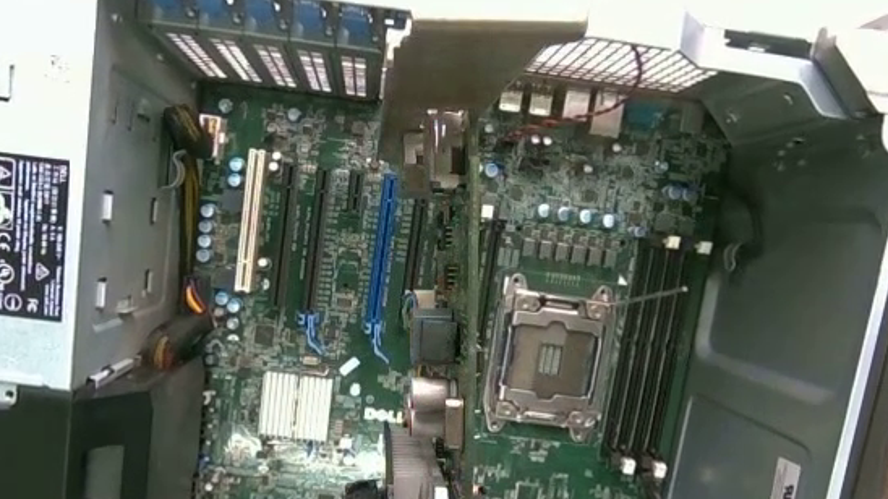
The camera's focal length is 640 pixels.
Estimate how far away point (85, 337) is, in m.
0.27
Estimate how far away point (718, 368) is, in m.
0.38
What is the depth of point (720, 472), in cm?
36.6
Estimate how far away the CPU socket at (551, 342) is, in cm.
41.2
